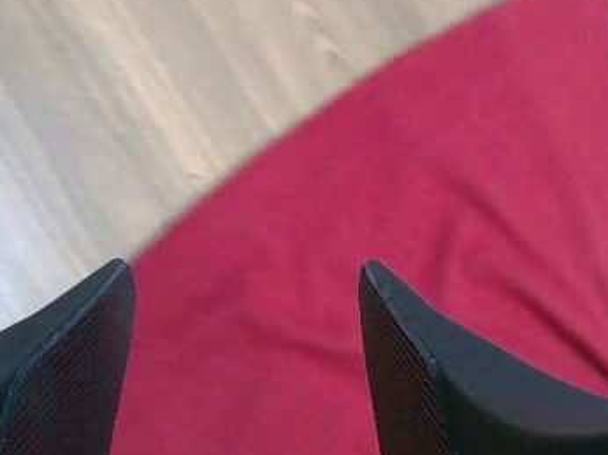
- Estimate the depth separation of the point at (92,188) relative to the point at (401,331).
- 16.4 centimetres
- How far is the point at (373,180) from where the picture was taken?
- 35.2 centimetres
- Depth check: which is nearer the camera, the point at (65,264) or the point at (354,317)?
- the point at (65,264)
